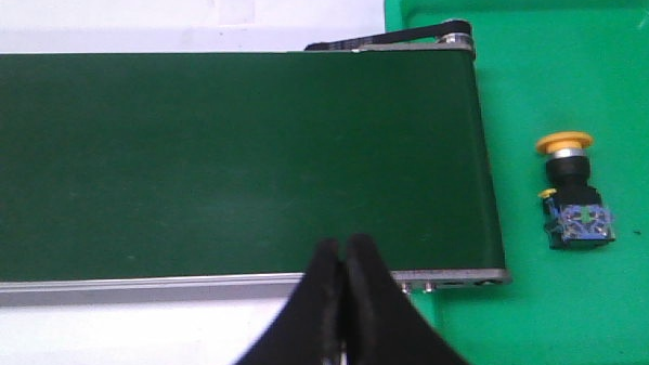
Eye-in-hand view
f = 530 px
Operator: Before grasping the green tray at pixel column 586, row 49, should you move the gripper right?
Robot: Yes.
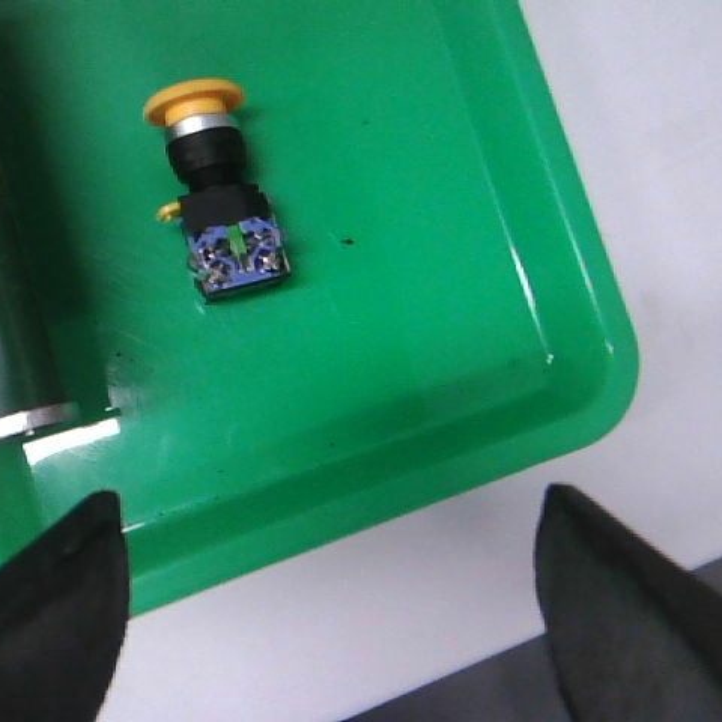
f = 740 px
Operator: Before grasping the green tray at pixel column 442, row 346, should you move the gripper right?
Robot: Yes.
